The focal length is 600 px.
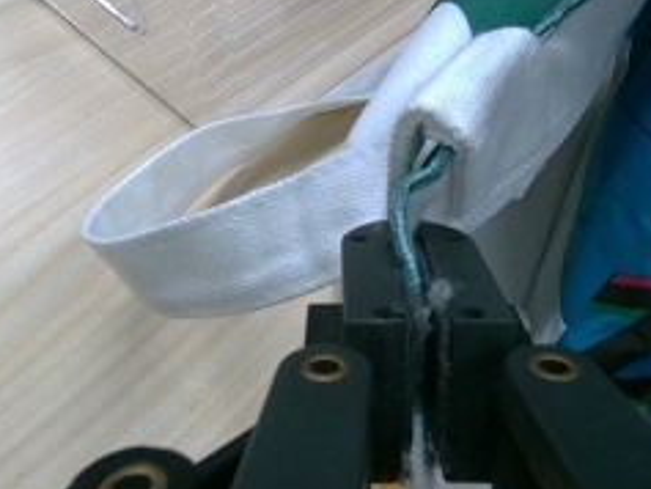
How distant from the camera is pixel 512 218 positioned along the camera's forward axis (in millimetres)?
161

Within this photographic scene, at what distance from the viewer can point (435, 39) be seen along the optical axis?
10.4 centimetres

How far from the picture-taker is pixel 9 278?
19.6 centimetres

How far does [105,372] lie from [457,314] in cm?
13.3

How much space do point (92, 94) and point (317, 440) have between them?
0.215 m

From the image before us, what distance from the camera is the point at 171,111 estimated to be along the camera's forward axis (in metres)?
0.234

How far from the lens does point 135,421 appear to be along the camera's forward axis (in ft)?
0.565

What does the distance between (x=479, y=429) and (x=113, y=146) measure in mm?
187

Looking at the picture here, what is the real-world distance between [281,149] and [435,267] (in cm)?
13.6

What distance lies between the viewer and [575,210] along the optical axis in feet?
0.520

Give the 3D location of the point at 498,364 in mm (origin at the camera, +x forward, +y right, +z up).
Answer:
(77, 22, -15)

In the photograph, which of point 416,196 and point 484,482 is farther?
point 416,196

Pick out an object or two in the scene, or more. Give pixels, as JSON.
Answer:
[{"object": "strap", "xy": [226, 223]}]

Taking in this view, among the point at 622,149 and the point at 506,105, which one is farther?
the point at 622,149

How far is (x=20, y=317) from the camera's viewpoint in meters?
0.189

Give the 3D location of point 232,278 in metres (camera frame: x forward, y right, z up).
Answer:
(0.135, -0.021, -0.008)

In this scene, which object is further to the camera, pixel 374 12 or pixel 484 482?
pixel 374 12

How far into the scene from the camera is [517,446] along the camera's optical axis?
68 millimetres
